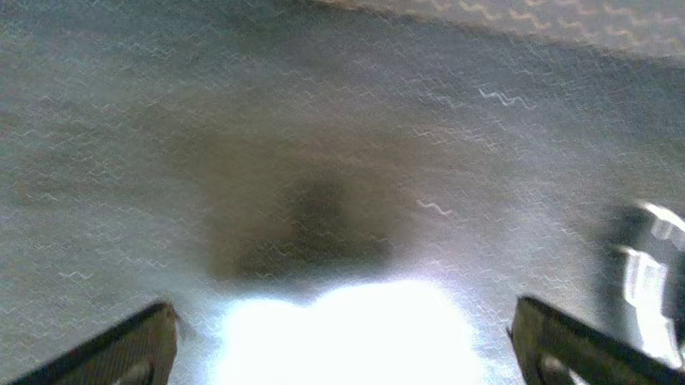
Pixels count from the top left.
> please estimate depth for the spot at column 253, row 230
Around 18 centimeters.
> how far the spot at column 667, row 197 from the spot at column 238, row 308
Around 24 centimeters.
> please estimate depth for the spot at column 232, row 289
It's 18 centimeters away.
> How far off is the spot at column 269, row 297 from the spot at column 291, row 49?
Straight line: 13 centimeters.
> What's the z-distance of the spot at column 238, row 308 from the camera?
About 18 centimeters from the camera.
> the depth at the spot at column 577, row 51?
It's about 19 centimeters away.
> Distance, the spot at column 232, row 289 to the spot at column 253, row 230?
~3 centimeters
